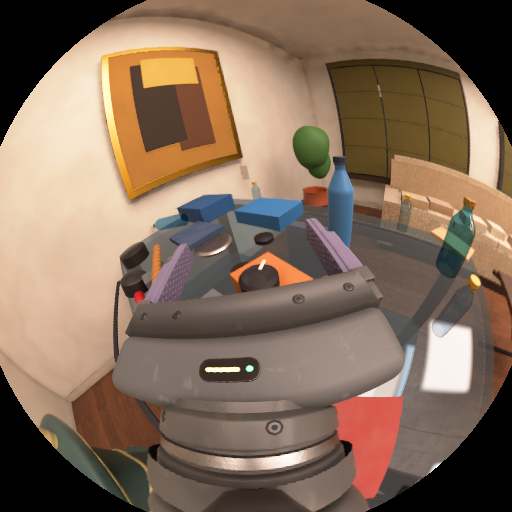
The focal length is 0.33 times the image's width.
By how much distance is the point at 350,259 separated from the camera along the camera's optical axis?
0.287ft

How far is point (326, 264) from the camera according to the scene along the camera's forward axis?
0.349 ft

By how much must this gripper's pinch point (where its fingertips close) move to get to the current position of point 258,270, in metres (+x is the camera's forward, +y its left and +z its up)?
(0.135, -0.013, -0.039)

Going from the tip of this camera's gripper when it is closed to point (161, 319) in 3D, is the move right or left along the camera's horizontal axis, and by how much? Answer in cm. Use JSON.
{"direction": "left", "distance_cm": 3.2}

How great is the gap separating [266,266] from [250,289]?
5.5 cm

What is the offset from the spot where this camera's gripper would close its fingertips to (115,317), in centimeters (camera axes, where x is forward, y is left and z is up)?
(21.9, 43.2, -20.8)

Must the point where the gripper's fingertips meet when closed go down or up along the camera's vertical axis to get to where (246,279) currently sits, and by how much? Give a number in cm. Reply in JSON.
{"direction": "down", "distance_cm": 5.3}

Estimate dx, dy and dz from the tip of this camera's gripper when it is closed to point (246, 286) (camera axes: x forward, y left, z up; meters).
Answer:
(0.111, 0.006, -0.063)

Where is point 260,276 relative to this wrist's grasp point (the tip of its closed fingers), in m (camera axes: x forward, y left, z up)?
(0.122, -0.016, -0.048)

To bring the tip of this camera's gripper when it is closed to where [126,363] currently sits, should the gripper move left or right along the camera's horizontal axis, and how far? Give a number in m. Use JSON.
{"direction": "left", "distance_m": 0.042}

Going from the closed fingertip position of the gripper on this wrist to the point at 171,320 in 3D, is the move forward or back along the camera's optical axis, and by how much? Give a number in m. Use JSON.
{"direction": "back", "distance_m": 0.091}

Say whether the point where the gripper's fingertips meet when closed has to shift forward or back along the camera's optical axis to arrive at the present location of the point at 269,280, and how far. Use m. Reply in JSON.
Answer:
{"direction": "forward", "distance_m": 0.110}

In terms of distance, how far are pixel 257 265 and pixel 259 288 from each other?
5.5cm

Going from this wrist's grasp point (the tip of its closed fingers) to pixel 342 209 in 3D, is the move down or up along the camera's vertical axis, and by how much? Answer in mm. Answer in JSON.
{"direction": "up", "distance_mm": 96}

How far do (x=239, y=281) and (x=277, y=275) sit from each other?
0.064 metres

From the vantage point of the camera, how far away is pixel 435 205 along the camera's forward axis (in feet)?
2.906

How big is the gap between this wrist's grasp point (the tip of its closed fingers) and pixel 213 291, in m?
0.204

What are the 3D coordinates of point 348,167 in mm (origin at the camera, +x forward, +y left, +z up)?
(2087, -1443, 1380)

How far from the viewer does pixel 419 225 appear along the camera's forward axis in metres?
1.033

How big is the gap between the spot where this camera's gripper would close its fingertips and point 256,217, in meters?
0.509
